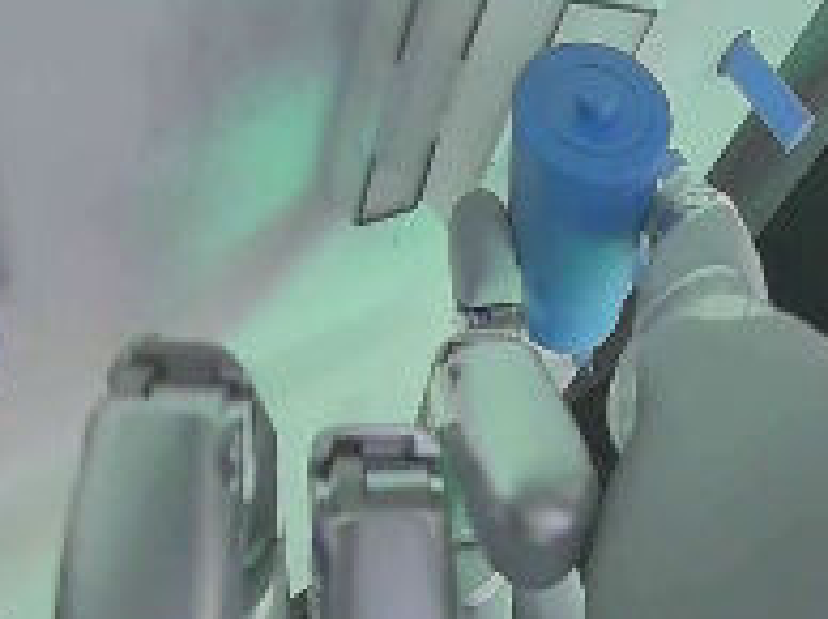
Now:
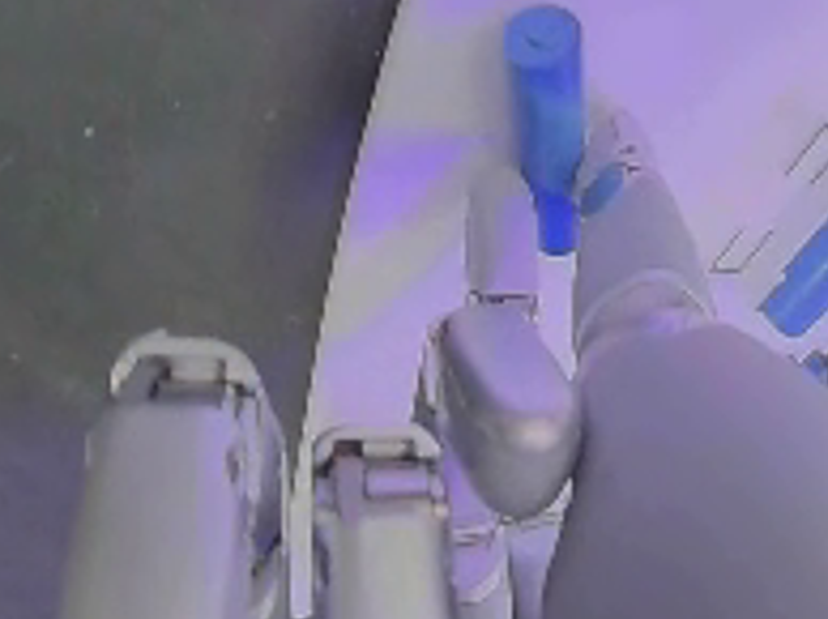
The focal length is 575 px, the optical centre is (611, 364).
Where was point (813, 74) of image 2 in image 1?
out of view
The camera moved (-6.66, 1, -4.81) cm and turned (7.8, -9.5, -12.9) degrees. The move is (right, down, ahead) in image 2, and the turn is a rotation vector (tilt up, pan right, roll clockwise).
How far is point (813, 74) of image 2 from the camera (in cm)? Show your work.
In image 1: out of view, so can't triangulate
Depth by eye ≈ 15.1 cm
